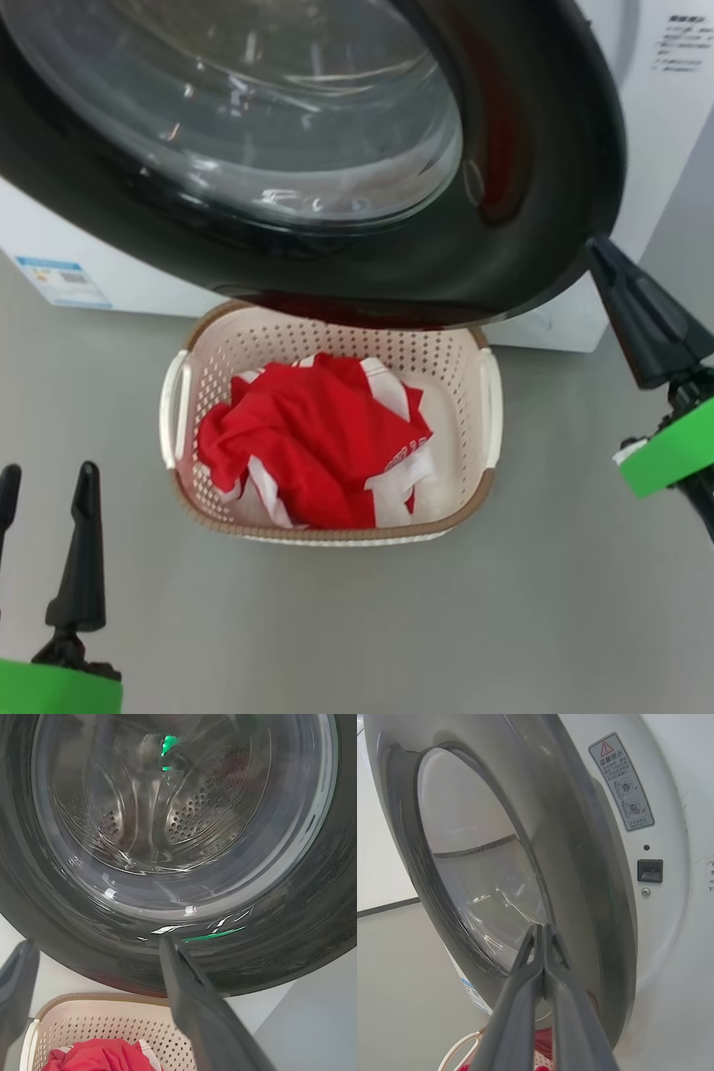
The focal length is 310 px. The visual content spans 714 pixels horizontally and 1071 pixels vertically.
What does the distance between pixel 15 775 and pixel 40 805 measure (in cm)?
4.4

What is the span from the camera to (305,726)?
315mm

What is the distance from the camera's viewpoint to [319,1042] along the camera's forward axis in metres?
0.73

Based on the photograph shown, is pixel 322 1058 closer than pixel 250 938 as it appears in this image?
No

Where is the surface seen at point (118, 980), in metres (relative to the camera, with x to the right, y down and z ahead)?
(-0.079, 0.118, 0.396)

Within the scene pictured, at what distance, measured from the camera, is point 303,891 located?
1.218ft

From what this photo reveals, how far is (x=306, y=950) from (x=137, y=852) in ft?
0.73

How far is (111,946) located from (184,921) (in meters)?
0.10

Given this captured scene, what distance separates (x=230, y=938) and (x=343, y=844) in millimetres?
154

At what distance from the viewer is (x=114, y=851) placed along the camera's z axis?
37.9cm

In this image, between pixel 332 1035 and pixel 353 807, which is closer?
pixel 353 807

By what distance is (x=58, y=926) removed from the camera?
13.99 inches

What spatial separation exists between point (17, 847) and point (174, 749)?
0.664 feet

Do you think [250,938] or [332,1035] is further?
[332,1035]

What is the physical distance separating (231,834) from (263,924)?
11.4cm

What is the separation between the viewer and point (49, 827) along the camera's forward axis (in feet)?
1.10

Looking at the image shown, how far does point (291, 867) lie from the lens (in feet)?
1.21

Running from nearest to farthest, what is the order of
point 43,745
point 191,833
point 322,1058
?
point 43,745
point 191,833
point 322,1058

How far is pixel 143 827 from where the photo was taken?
1.221 ft

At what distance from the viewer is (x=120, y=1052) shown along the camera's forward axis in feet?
1.26

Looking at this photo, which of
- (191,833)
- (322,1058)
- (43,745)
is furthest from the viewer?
(322,1058)

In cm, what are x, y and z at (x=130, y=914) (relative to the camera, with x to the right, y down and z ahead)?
(-6.1, 2.9, 38.2)

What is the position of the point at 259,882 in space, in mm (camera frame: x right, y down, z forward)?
(93, -11, 387)
